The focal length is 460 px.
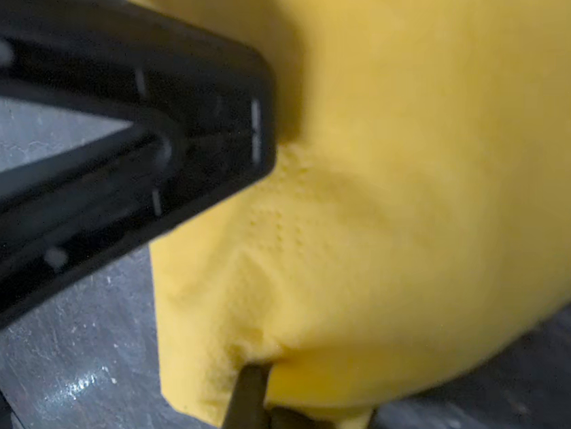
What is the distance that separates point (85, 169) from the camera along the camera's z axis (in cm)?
6.4

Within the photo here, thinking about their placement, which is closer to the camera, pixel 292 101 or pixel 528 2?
pixel 528 2

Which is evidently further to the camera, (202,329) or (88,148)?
(202,329)

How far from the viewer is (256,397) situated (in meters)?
0.088

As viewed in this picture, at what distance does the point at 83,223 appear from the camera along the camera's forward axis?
0.059m

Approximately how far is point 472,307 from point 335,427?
33 millimetres

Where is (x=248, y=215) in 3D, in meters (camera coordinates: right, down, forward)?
(-0.007, 0.000, 0.082)

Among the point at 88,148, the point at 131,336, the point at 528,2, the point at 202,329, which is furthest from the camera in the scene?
the point at 131,336

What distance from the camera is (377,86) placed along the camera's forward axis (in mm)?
61

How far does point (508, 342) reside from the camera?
0.222 feet

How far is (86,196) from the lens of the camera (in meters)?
0.060

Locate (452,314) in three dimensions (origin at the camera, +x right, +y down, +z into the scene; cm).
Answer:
(2.3, 1.3, 6.8)

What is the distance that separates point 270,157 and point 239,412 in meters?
0.045

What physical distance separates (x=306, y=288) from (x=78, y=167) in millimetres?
40

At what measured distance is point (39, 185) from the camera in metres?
0.066

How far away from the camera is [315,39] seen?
0.208ft

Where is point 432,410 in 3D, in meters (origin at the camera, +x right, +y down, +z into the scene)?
(0.024, 0.029, 0.081)

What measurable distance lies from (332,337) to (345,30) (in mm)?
47

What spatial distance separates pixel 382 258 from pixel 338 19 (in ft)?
0.108

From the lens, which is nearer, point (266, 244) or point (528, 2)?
point (528, 2)

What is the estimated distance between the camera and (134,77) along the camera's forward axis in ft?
0.167

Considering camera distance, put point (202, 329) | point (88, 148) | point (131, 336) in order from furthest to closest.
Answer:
point (131, 336), point (202, 329), point (88, 148)

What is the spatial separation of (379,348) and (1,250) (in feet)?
0.184
